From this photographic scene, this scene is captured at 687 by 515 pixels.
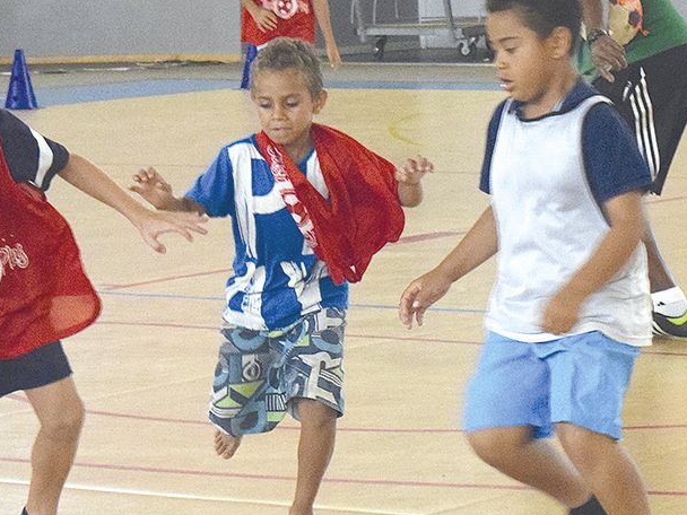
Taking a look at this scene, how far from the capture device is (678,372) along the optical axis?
1341 centimetres

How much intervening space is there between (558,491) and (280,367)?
0.97m

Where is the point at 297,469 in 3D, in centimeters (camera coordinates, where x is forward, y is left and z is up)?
(1041, 13, -58)

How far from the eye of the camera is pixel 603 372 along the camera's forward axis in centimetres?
867

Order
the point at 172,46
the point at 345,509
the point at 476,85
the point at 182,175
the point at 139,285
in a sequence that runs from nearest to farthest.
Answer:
the point at 345,509, the point at 139,285, the point at 182,175, the point at 476,85, the point at 172,46

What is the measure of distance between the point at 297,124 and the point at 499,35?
122cm

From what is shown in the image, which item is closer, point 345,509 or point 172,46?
point 345,509

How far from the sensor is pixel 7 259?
919 centimetres

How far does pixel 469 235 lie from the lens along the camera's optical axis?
353 inches

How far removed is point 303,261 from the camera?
32.4ft

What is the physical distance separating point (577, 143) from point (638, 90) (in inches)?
245

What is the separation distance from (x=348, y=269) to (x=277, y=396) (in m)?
0.38

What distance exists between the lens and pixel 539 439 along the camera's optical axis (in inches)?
362

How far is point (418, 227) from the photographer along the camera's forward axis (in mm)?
19918

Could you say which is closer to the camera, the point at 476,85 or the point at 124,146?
the point at 124,146

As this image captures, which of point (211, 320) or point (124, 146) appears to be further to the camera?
point (124, 146)

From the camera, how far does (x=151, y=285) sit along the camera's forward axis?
56.3 feet

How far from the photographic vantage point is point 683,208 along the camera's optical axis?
823 inches

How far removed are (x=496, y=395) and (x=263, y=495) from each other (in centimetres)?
187

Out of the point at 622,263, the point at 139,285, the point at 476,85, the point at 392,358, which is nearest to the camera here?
the point at 622,263

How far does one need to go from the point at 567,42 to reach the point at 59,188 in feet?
48.8

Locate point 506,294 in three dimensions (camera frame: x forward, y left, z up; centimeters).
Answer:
(893, -38, -9)

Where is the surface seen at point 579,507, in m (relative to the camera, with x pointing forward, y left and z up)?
(9.25, -0.57, -0.61)
